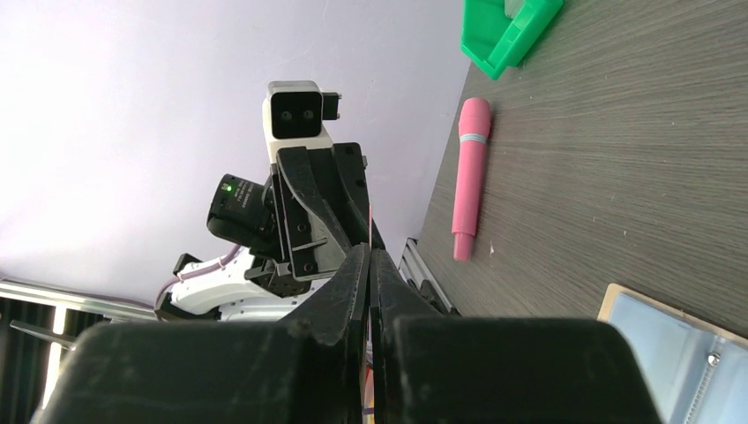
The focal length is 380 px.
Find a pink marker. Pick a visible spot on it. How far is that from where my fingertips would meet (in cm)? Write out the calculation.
Where the fingertips would meet: pixel (368, 256), depth ≈ 14.9 cm
Pink marker: pixel (474, 127), depth ≈ 53.2 cm
Ahead = object depth - fingertip depth = 53.2 - 14.9 = 38.3 cm
Right of the fingertips ≈ 14.0 cm
Down from the fingertips ≈ -13.7 cm
Straight-line distance = √(ahead² + right² + down²) = √(38.3² + 14.0² + (-13.7)²) = 43.0 cm
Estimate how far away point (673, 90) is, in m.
0.257
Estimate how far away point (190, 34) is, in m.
0.697
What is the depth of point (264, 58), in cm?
72.2
